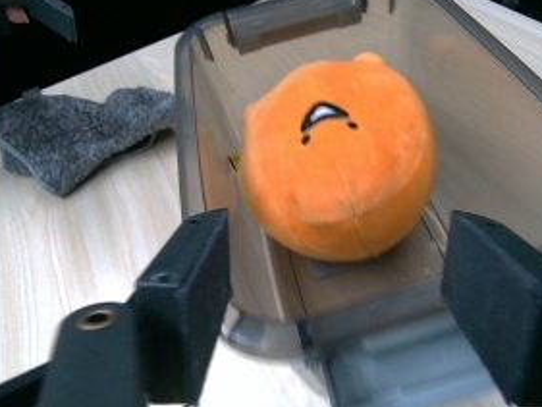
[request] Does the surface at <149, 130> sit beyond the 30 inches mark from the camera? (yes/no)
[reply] no
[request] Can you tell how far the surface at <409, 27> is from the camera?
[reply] about 277 millimetres
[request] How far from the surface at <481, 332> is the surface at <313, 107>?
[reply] about 164 millimetres
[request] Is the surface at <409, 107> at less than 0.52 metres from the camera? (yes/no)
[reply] yes
